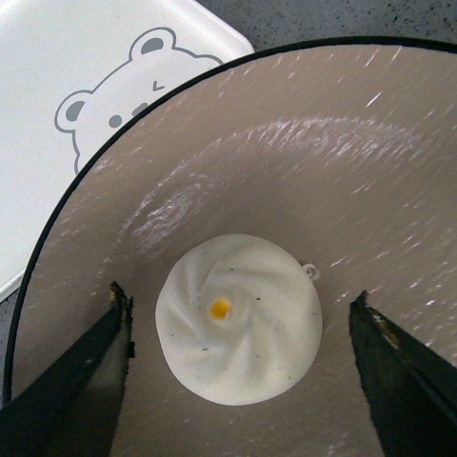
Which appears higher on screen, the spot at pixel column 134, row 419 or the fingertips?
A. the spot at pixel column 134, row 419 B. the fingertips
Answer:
B
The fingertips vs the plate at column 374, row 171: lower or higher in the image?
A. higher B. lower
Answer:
B
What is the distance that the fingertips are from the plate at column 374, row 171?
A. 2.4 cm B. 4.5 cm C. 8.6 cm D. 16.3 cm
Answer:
C
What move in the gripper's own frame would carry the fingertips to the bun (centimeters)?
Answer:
Right: 0.3 cm, down: 1.4 cm, forward: 1.2 cm
